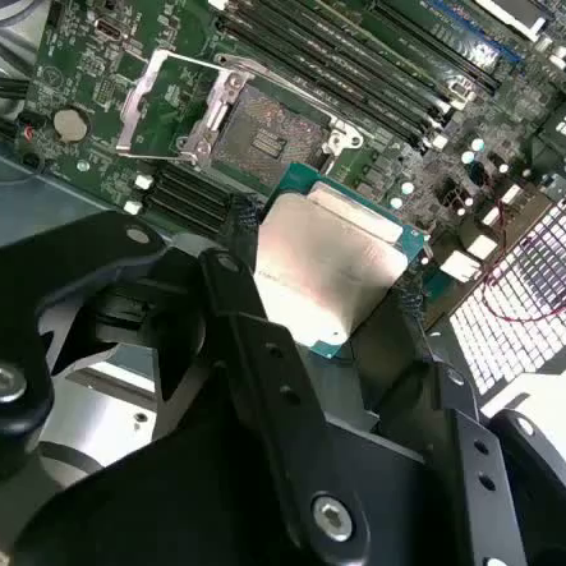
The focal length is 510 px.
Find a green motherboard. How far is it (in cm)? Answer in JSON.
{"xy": [201, 95], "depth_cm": 30.6}
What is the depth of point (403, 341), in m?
0.138
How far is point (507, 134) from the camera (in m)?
0.315
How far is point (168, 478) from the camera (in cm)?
6.5
